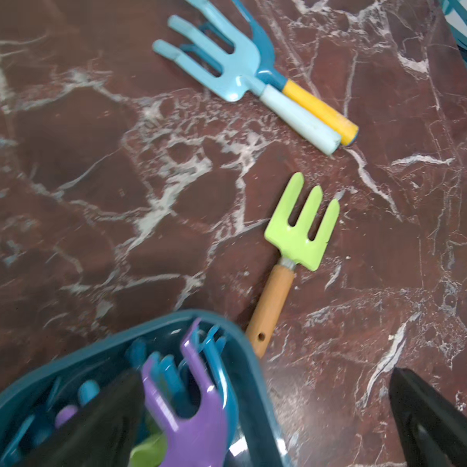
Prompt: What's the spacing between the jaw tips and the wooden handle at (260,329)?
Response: 0.141 m.

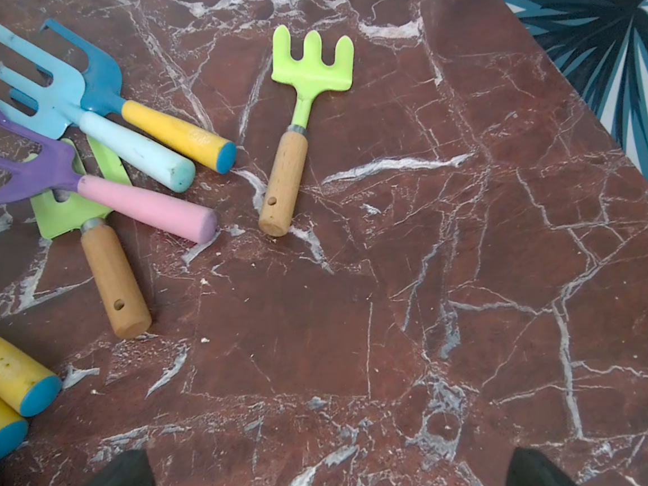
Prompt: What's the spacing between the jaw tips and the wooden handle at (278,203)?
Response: 0.203 m.

